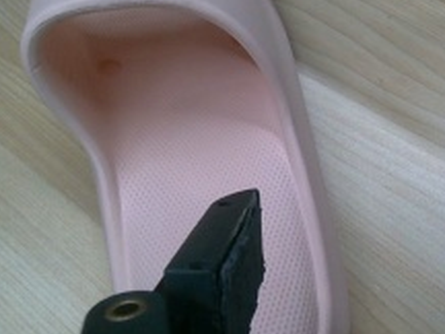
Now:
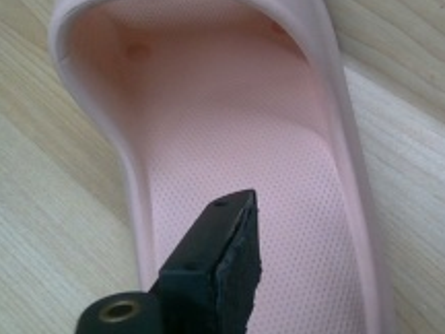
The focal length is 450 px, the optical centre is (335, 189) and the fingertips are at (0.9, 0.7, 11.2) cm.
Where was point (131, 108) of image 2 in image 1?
[101, 116]
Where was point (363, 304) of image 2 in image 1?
[315, 286]
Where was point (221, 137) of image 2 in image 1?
[185, 139]
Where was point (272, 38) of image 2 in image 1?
[227, 48]
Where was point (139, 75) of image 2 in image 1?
[108, 86]
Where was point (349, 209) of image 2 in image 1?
[301, 200]
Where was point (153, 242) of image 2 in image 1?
[123, 239]
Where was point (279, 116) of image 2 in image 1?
[237, 119]
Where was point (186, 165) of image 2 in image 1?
[153, 166]
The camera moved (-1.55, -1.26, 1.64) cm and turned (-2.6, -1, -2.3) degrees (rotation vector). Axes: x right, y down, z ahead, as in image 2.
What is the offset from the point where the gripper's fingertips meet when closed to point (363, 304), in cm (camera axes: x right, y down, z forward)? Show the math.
In image 1: (315, 286)
Lens distortion: small
Corrected for the turn = (315, 286) rotated by (2.6, 1, 2.3) degrees = (320, 264)
Shift in x = 320 - 363 = -43 px
Pixels from centre = 320 - 335 = -15 px
Depth = (focal length × move right - pixels from centre × move ahead) / shift = (450 × (-1.55) - (-15) × 1.64) / (-43) = (-697.5 - (-24.6)) / (-43) = -672.9 / (-43) = 15.6 cm
Right of the camera = (x - centre x) × depth / focal length = (363 - 335) × 15.6 / 450 = 1.0 cm
Down from the camera = (y - centre y) × depth / focal length = (304 - 189) × 15.6 / 450 = 4.0 cm
Offset = (right, down, depth) - fingertips = (1.0, 4.0, 15.6) - (0.9, 0.7, 11.2) = (0.1, 3.3, 4.4) cm
Between the fingers? no
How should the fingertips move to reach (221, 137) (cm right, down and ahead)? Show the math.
In image 1: (185, 139)
Lens distortion: small
Corrected for the turn = (185, 139) rotated by (2.6, 1, 2.3) degrees = (195, 113)
Shift in x = 195 - 221 = -26 px
Pixels from centre = 195 - 335 = -140 px
Depth = (focal length × move right - pixels from centre × move ahead) / shift = (450 × (-1.55) - (-140) × 1.64) / (-26) = (-697.5 - (-229.6)) / (-26) = -467.9 / (-26) = 18.0 cm
Right of the camera = (x - centre x) × depth / focal length = (221 - 335) × 18.0 / 450 = -4.6 cm
Down from the camera = (y - centre y) × depth / focal length = (137 - 189) × 18.0 / 450 = -2.1 cm
Offset = (right, down, depth) - fingertips = (-4.6, -2.1, 18.0) - (0.9, 0.7, 11.2) = (-5.5, -2.8, 6.8) cm
Between the fingers? no
